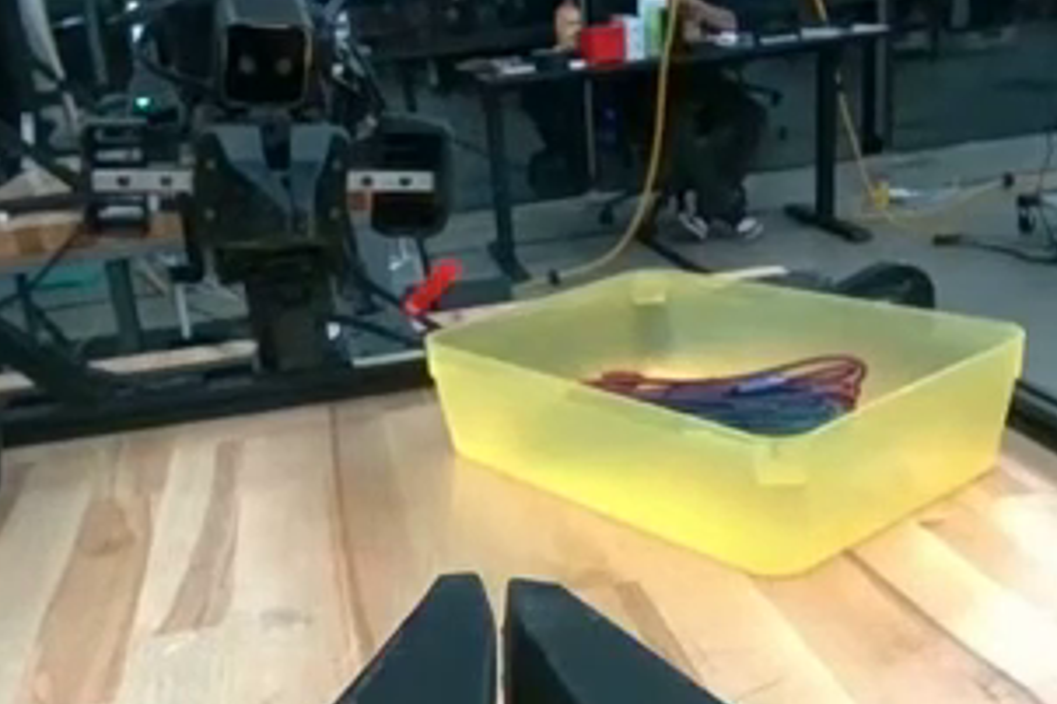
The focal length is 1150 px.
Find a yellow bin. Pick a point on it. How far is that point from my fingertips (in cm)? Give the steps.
Where the fingertips would meet: at (517, 635), depth ≈ 10.9 cm
Yellow bin: at (768, 499), depth ≈ 46.4 cm
Forward = object depth - fingertip depth = 46.4 - 10.9 = 35.5 cm
Right of the fingertips ≈ 13.6 cm
Down from the fingertips ≈ 0.5 cm
Total distance = sqrt(forward^2 + right^2 + down^2) = sqrt(35.5^2 + 13.6^2 + 0.5^2) = 38.0 cm
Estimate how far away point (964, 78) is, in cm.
481.9
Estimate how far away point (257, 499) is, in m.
0.622
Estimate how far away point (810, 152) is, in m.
4.899
